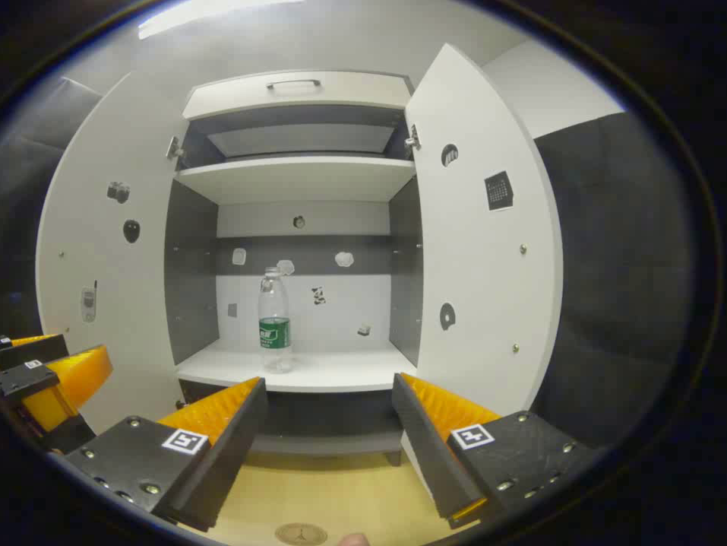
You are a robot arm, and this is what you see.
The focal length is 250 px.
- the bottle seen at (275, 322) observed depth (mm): 414
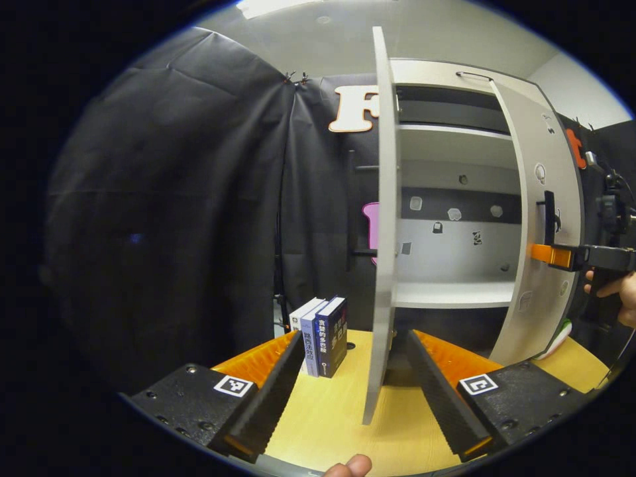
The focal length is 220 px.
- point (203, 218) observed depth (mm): 544
